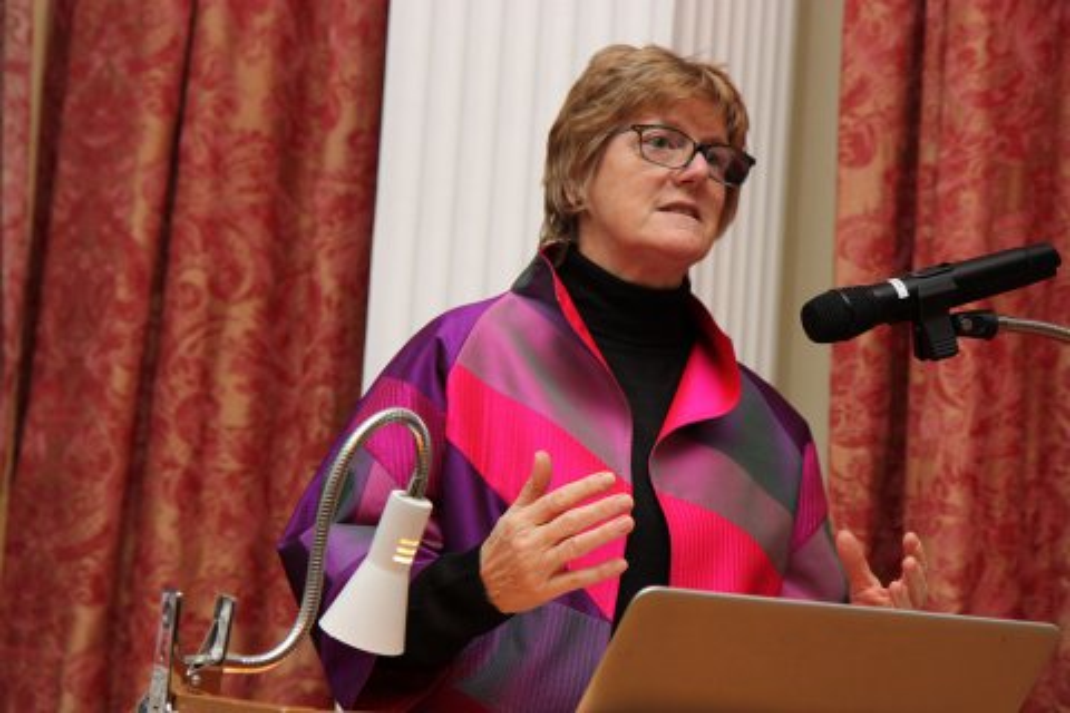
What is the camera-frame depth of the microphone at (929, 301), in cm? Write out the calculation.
Opposite edges: (801, 326), (1060, 266)
Physical size across the view ≈ 24.5 cm
Apparent size = sqrt((1060 - 801)^2 + (326 - 266)^2) = 266 px
Focal length ≈ 4010 px
Depth = focal length * physical size / apparent size = 4010 * 24.5 / 266 = 369.3 cm
